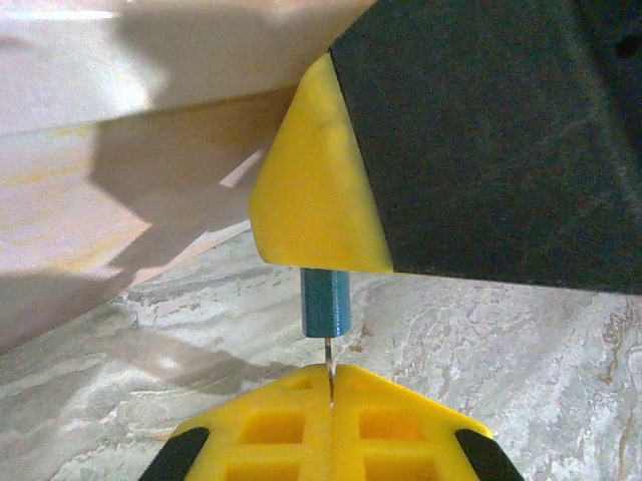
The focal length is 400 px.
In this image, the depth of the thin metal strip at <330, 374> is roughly 84 millimetres.
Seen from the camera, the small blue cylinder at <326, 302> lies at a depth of 88 millimetres.
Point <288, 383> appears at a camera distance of 80 millimetres.
